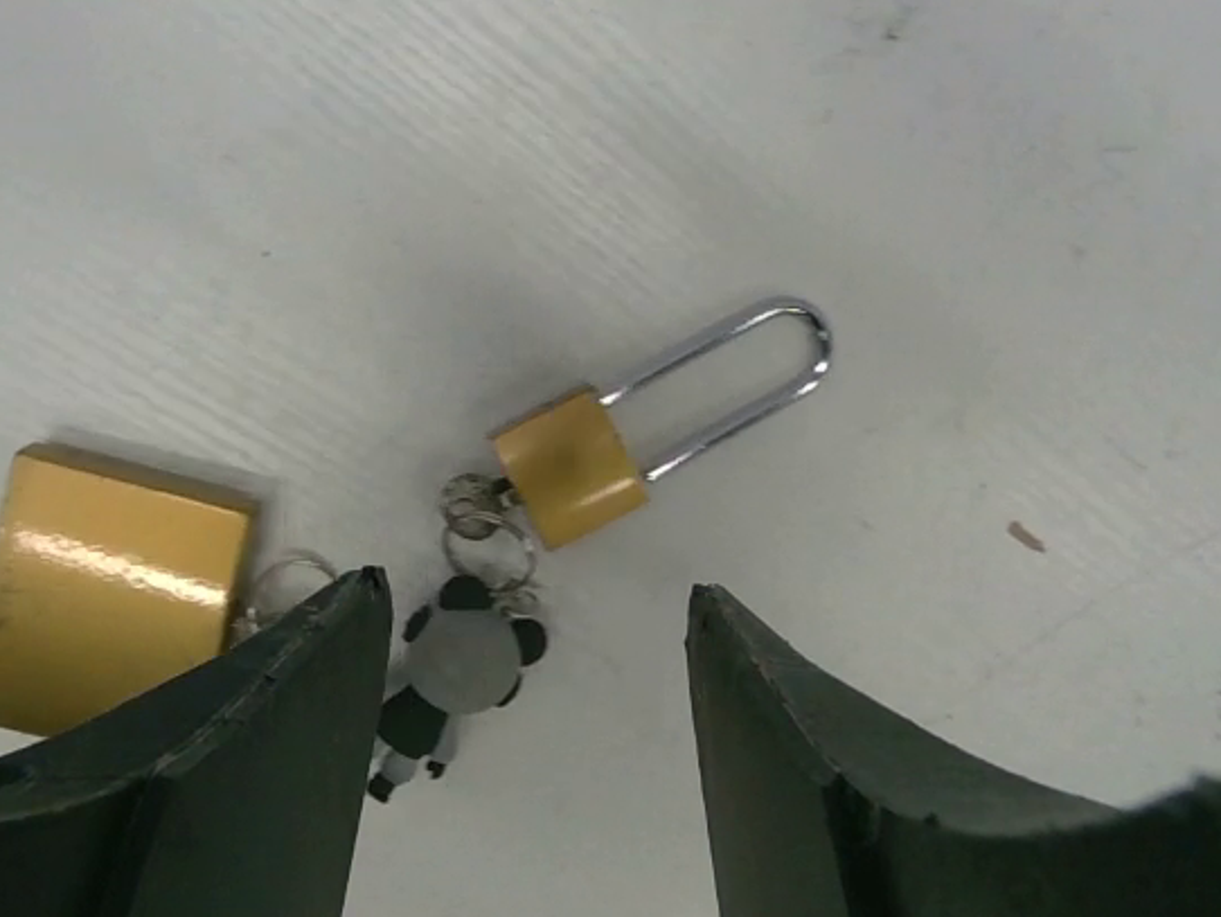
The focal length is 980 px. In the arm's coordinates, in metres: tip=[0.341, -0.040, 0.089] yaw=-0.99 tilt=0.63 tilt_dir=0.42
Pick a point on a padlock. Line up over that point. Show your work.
Padlock: pixel (582, 485)
Where the gripper would land: (511, 484)
Gap right in the picture ≈ 0.015 m
Gap up in the picture ≈ 0.000 m
Picture right, in the arm's axes = (cos(yaw), sin(yaw)) = (cos(-0.99), sin(-0.99)) = (0.549, -0.836)
Picture up, in the arm's axes = (-sin(yaw), cos(yaw)) = (0.836, 0.549)
Move = gap right × picture right + gap up × picture up = 0.015 × (0.549, -0.836) + 0.000 × (0.836, 0.549) = (0.008, -0.013) m
Target = tip + move = (0.341, -0.040) + (0.008, -0.013) = (0.349, -0.053) m
Distance to move = √(0.008² + (-0.013)²) = 0.015 m
Lined up to begin with (within 0.02 m)? 0.015 < 0.02, so yes
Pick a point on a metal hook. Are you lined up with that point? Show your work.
Metal hook: pixel (780, 307)
Where the gripper would land: (511, 484)
Gap right in the picture ≈ 0.062 m
Gap up in the picture ≈ 0.037 m
Picture right, in the arm's axes = (cos(yaw), sin(yaw)) = (cos(-0.99), sin(-0.99)) = (0.549, -0.836)
Picture up, in the arm's axes = (-sin(yaw), cos(yaw)) = (0.836, 0.549)
Move = gap right × picture right + gap up × picture up = 0.062 × (0.549, -0.836) + 0.037 × (0.836, 0.549) = (0.065, -0.032) m
Target = tip + move = (0.341, -0.040) + (0.065, -0.032) = (0.406, -0.072) m
Distance to move = √(0.065² + (-0.032)²) = 0.072 m
Lined up (within 0.02 m)? 0.072 ≥ 0.02, so no
